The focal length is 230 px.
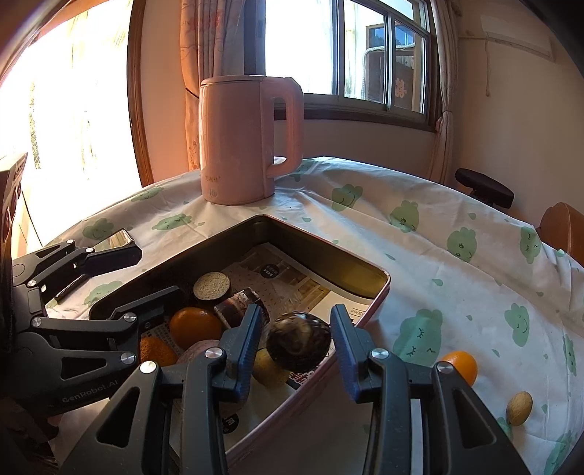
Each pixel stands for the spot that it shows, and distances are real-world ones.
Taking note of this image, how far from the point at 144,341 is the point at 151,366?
0.07 meters

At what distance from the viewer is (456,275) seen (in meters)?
0.21

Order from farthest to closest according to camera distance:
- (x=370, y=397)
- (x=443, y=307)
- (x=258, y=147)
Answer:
(x=258, y=147) > (x=443, y=307) > (x=370, y=397)

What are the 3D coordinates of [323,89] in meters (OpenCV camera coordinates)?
(0.192, -0.923, 1.171)

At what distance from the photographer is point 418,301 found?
184 mm

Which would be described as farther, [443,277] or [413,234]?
[413,234]

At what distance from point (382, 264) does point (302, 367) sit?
15.9 centimetres

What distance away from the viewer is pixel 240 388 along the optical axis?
0.06m

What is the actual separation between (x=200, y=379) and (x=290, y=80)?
13.67 inches

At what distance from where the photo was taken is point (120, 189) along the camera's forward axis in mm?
834

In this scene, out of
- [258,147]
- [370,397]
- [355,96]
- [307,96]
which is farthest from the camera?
[355,96]

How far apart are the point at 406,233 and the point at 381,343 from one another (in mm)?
164

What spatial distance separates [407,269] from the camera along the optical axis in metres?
0.22

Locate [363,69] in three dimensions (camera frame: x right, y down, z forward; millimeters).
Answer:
(495, -1200, 1211)

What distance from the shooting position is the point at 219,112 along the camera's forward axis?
0.953 feet

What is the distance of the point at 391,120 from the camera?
1398 mm

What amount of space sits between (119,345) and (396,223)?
0.32 metres

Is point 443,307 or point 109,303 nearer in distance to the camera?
point 109,303

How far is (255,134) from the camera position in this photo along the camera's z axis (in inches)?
12.57

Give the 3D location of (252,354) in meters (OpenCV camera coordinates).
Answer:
(-0.017, 0.050, 0.087)

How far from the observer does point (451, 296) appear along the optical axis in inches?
7.30

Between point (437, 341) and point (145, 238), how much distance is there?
378 mm
